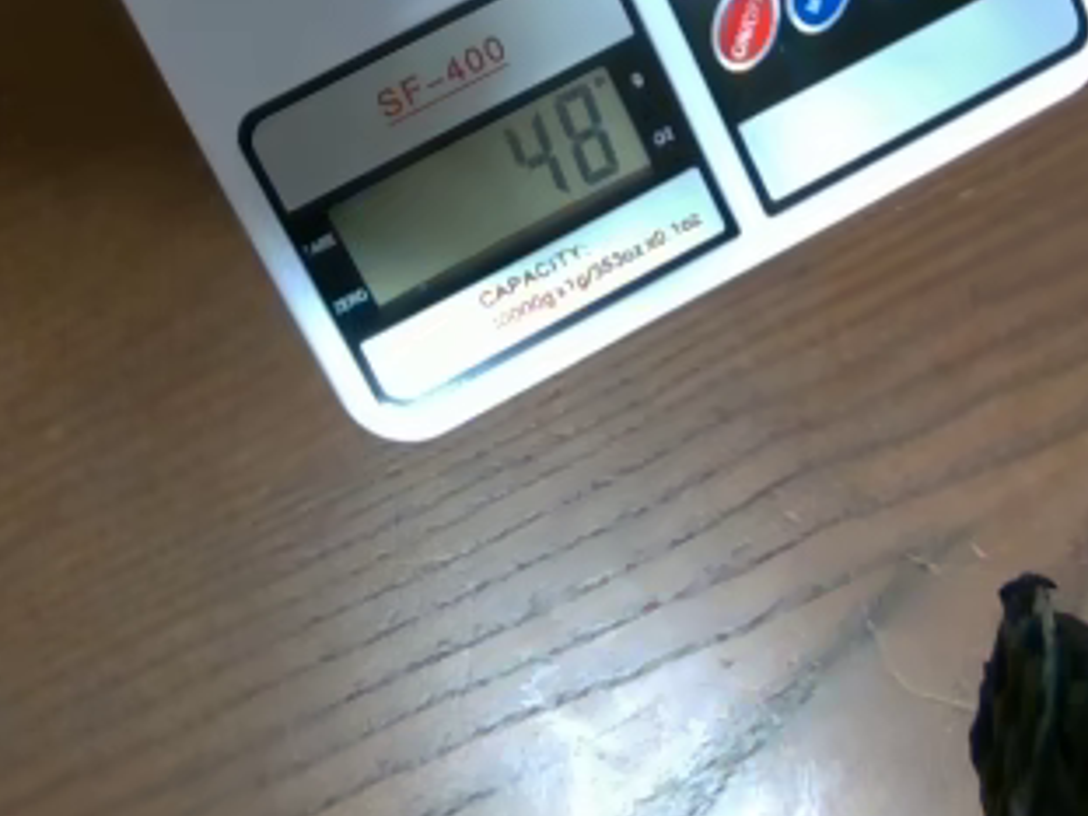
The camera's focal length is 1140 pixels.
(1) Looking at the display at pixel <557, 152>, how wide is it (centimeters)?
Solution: 1.9
